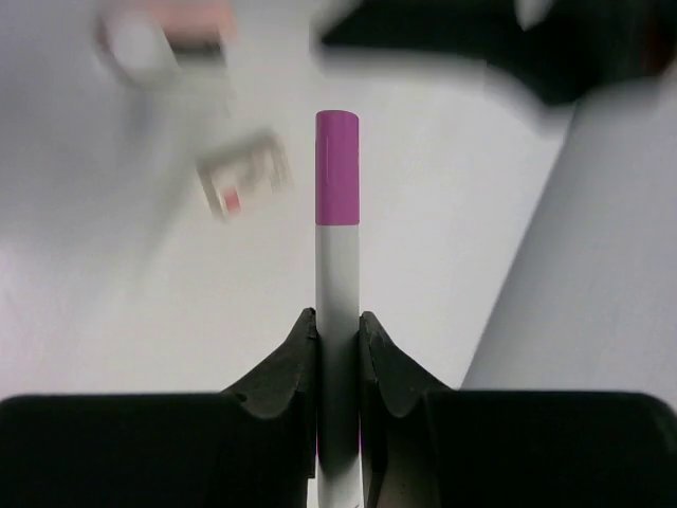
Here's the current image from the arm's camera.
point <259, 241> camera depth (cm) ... 28.9
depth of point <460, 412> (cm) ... 3.4
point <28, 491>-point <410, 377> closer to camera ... point <28, 491>
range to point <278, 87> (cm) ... 26.6
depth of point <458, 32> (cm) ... 17.1
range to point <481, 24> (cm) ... 17.2
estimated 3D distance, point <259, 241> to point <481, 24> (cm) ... 18.6
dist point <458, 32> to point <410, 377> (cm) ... 15.0
